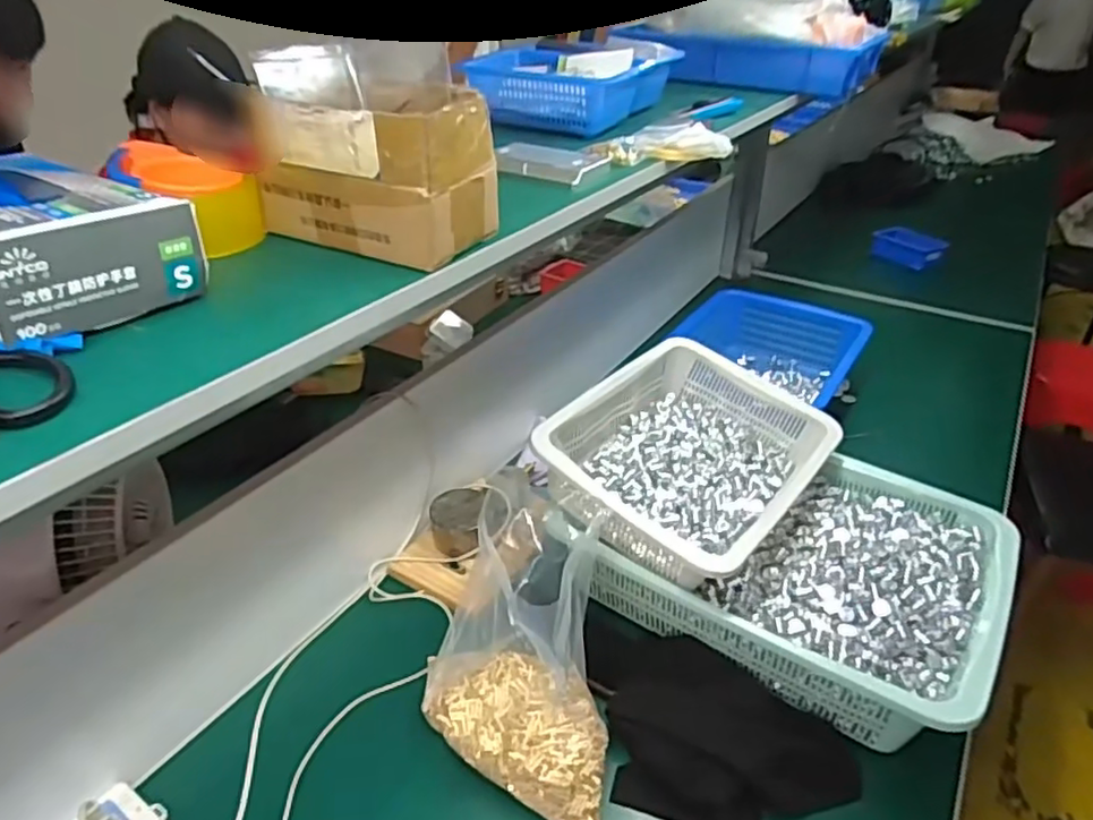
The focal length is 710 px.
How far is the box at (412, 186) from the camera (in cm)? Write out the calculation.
Endpoints: (258, 179), (497, 179)
Actual span ~ 18.4 cm
Span in the image = 497 - 258 = 239 px
Distance from the camera = focal length * actual span / span in the image = 710 * 18.4 / 239 = 54.7 cm
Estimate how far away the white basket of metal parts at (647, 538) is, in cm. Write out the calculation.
Endpoints: (590, 388), (769, 535)
Actual span ~ 26.2 cm
Span in the image = sqrt((769 - 590)**2 + (535 - 388)**2) = 232 px
Distance from the camera = focal length * actual span / span in the image = 710 * 26.2 / 232 = 80.2 cm
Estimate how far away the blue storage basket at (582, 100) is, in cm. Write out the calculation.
Endpoints: (461, 69), (683, 55)
Actual span ~ 30.6 cm
Span in the image = sqrt((683 - 461)**2 + (69 - 55)**2) = 222 px
Distance from the camera = focal length * actual span / span in the image = 710 * 30.6 / 222 = 97.9 cm
